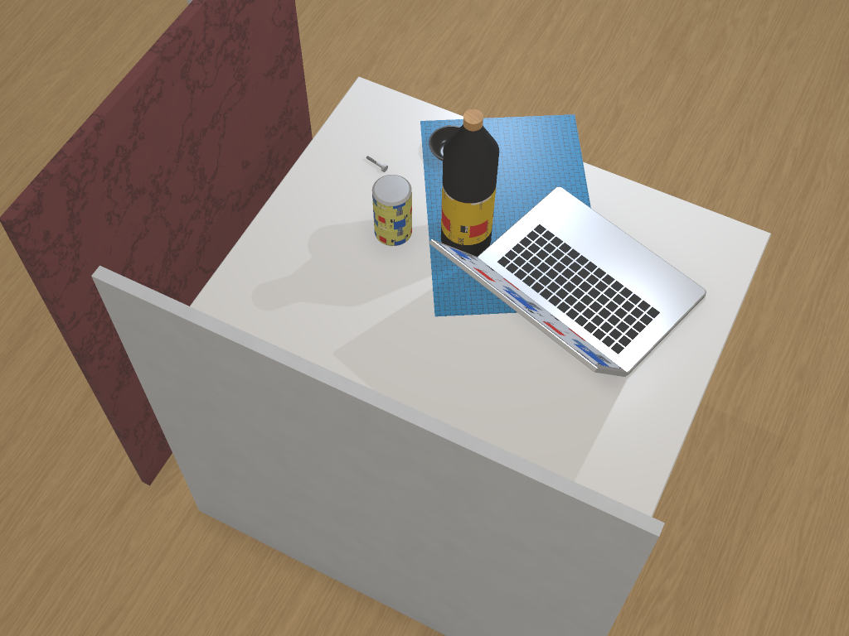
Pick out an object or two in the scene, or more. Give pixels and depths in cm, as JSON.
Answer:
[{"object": "laptop", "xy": [583, 283], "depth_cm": 184.3}, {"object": "bottle", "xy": [469, 185], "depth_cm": 171.5}]

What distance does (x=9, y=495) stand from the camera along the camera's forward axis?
2.299m

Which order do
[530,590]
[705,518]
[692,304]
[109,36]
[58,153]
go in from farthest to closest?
[109,36] > [705,518] > [692,304] > [530,590] > [58,153]

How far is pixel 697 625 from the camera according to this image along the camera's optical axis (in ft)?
7.087

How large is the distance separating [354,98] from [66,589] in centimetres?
113.3

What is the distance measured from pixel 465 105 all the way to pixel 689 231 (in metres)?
1.105

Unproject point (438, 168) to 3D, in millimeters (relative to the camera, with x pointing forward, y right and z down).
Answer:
(1990, 25, -273)

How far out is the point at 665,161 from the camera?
2783 mm

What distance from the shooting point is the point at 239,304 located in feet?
6.019

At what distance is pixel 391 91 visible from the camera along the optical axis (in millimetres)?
2089

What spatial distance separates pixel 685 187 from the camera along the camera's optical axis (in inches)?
107.82

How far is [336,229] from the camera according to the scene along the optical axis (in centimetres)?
191.7

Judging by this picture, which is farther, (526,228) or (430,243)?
(526,228)

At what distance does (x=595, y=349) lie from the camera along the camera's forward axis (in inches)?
68.91

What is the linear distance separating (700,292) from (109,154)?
38.68 inches

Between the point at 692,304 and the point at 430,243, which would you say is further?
the point at 692,304

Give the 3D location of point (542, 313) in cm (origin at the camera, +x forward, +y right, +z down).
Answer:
(173.6, 18.8, -0.7)

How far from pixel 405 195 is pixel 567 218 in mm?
305
